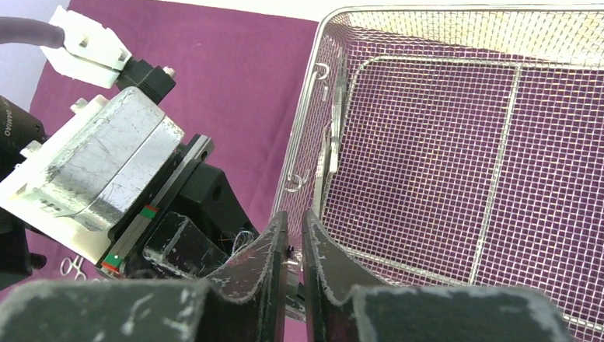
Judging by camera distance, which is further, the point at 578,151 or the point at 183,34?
the point at 183,34

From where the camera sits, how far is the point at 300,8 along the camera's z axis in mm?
424

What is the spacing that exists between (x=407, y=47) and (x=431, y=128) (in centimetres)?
9.3

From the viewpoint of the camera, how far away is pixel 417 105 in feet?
1.121

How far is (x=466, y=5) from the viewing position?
271 mm

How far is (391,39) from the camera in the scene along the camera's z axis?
0.351 metres

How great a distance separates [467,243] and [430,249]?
1.31 inches

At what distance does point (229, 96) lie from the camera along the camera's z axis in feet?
1.471

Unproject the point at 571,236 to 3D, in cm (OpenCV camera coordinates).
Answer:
(22.3, 5.4, 27.2)

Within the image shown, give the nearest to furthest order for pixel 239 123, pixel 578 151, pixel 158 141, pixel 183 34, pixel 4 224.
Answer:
pixel 158 141
pixel 4 224
pixel 578 151
pixel 239 123
pixel 183 34

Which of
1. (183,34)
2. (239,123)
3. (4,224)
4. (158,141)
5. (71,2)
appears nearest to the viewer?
(158,141)

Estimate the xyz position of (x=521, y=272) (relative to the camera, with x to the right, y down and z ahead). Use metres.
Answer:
(0.188, 0.087, 0.283)

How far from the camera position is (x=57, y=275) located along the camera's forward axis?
53.7cm

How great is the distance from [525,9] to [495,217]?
0.560 ft

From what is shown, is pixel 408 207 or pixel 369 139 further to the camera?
pixel 369 139

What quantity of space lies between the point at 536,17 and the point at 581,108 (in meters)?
0.090

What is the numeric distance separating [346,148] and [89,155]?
0.925 feet

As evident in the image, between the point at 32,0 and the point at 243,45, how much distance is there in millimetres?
514

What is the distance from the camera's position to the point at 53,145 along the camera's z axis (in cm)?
11.6

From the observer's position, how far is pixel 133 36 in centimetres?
55.6

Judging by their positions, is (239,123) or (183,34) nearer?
(239,123)

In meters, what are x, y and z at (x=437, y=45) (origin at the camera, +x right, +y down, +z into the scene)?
(0.137, -0.127, 0.338)

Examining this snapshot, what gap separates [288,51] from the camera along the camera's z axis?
0.420m
